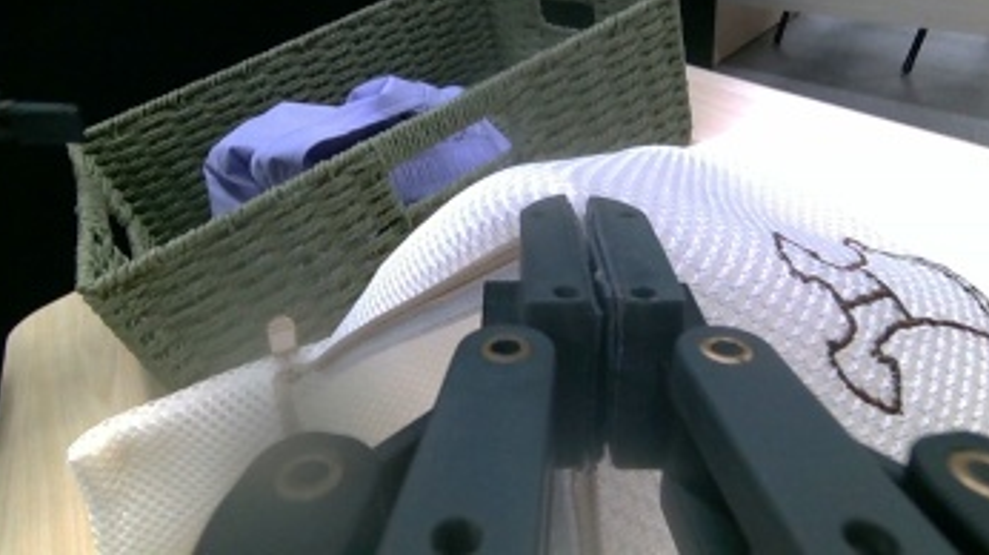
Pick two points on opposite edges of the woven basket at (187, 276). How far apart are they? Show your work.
Real size ≈ 37.2 cm
Edge pixels: (77, 288), (677, 26)
Size in the image = √((677 - 77)² + (288 - 26)²) = 655 px
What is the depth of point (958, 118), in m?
1.373
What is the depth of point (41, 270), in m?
0.907
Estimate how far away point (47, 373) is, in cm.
43.7
